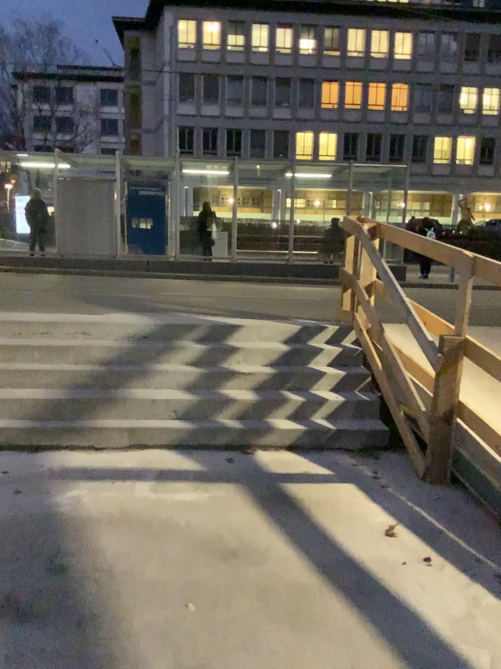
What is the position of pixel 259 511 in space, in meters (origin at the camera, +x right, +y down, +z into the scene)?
(0.05, 1.05, 3.69)

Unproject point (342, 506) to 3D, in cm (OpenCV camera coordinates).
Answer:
(56, 105, 382)

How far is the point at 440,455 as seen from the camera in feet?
13.7

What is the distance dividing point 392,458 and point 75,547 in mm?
2529

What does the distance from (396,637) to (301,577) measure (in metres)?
0.57

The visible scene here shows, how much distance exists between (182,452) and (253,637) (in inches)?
92.5

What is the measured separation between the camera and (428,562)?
3.11 m

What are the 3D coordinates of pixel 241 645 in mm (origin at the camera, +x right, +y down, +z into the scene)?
(-34, 1185, 2380)

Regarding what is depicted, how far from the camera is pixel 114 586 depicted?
278 cm

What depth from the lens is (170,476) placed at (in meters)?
4.22

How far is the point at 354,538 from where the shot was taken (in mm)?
3375

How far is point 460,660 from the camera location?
233 centimetres

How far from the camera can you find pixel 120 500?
3780mm

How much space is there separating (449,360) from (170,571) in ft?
7.18

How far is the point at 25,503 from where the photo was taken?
12.1 ft

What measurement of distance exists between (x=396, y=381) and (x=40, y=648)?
3.30 meters

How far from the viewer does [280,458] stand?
467 centimetres
